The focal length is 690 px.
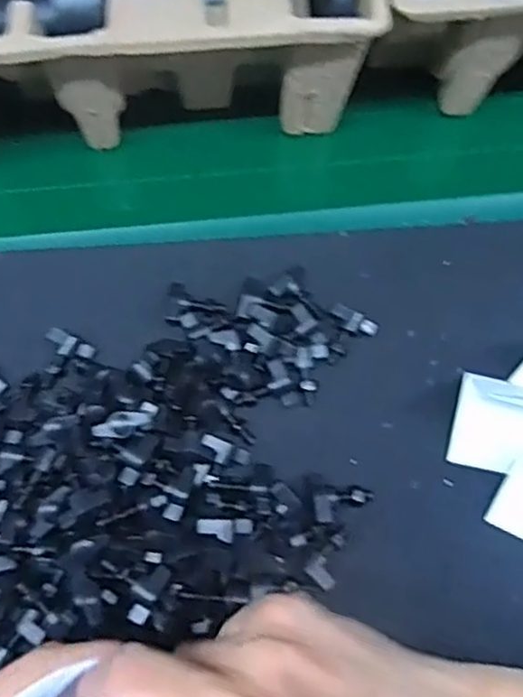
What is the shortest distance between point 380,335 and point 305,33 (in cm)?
16.4

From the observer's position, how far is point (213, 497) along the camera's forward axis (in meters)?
0.335

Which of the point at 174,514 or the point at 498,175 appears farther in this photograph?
the point at 498,175

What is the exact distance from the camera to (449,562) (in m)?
0.364

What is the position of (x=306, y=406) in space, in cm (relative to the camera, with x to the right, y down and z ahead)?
(2.4, 3.0, 38.0)

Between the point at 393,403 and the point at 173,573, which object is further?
the point at 393,403

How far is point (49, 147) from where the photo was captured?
43.3cm

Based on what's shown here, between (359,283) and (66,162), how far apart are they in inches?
8.02

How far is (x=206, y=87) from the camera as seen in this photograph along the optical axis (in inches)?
16.64

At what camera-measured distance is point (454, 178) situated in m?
0.485

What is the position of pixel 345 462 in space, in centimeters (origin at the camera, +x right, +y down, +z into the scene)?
(4.3, 5.8, 37.4)

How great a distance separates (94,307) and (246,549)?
0.154 meters

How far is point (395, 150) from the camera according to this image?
467 mm

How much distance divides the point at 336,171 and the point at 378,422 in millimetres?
181

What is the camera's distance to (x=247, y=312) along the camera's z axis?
376mm

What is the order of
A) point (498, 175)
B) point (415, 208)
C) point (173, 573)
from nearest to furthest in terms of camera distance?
point (173, 573)
point (415, 208)
point (498, 175)

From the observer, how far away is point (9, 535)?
12.67 inches

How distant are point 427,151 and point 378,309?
0.144 m

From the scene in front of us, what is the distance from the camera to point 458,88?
420 mm

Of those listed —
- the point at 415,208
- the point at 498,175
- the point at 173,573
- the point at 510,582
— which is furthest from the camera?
the point at 498,175

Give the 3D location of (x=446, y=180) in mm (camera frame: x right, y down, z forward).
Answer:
(127, -118, 484)

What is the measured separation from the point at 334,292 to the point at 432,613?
169mm

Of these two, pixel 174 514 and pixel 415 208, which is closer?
pixel 174 514
